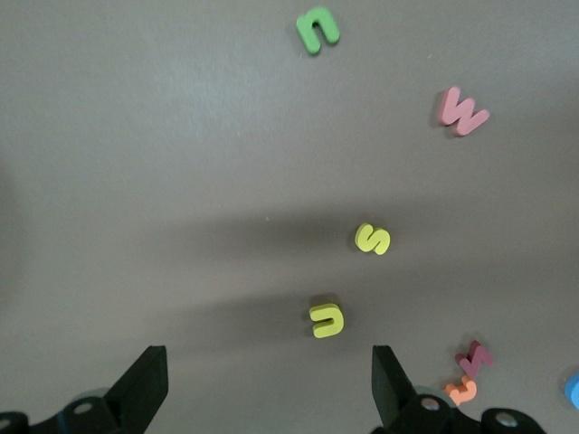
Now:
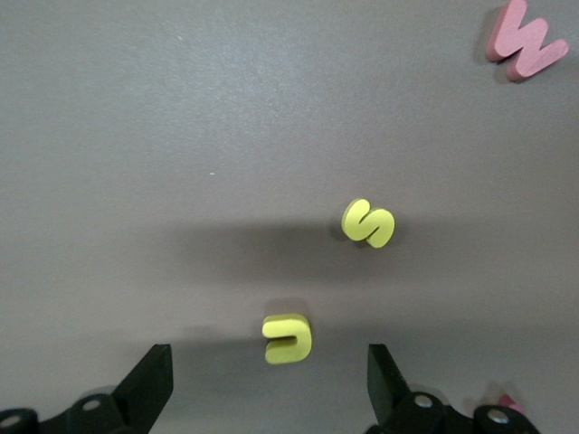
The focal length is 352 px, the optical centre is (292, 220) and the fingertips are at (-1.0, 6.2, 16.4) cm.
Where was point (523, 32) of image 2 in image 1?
[459, 107]
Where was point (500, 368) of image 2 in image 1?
[471, 320]
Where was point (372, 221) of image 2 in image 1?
[375, 238]
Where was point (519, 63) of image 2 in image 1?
[459, 126]
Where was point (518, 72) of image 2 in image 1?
[459, 132]
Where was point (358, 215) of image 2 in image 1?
[366, 235]
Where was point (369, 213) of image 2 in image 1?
[373, 233]
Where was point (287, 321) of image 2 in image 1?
[326, 309]
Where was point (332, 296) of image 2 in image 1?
[353, 288]
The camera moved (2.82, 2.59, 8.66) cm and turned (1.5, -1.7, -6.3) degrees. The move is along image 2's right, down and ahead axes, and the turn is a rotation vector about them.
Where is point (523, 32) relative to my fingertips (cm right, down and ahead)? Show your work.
Same point in image 1: (459, 107)
Lens distortion: small
Corrected for the turn = (459, 107) rotated by (-1.5, 1.7, 6.3) degrees = (482, 135)
Disparity in y = 135 - 32 = 103 px
Pixels from centre = 135 - 220 = -85 px
Depth = (focal length * move down - pixels from centre * move ahead) / disparity = (352 * 2.59 - (-85) * 8.66) / 103 = (911.68 - (-736.1)) / 103 = 1647.78 / 103 = 16.0 cm
Right of the camera ≈ 10.6 cm
Down from the camera ≈ -8.7 cm
From the fingertips = (right, down, depth) - fingertips = (10.6, -8.7, 16.0) - (-1.0, 6.2, 16.4) = (11.6, -14.9, -0.4) cm
Would closing now pinch that exact spot? no
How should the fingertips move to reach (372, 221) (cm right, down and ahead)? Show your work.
Same point in image 1: (375, 238)
Lens distortion: small
Corrected for the turn = (375, 238) rotated by (-1.5, 1.7, 6.3) degrees = (383, 257)
Disparity in y = 257 - 221 = 36 px
Pixels from centre = 257 - 220 = 37 px
Depth = (focal length * move down - pixels from centre * move ahead) / disparity = (352 * 2.59 - 37 * 8.66) / 36 = (911.68 - 320.42) / 36 = 591.26 / 36 = 16.4 cm
Right of the camera = (x - centre x) * depth / focal length = (372 - 292) * 16.4 / 352 = 3.7 cm
Down from the camera = (y - centre y) * depth / focal length = (221 - 220) * 16.4 / 352 = 0.0 cm
From the fingertips = (right, down, depth) - fingertips = (3.7, 0.0, 16.4) - (-1.0, 6.2, 16.4) = (4.7, -6.2, 0.0) cm
Would closing now pinch that exact spot? no
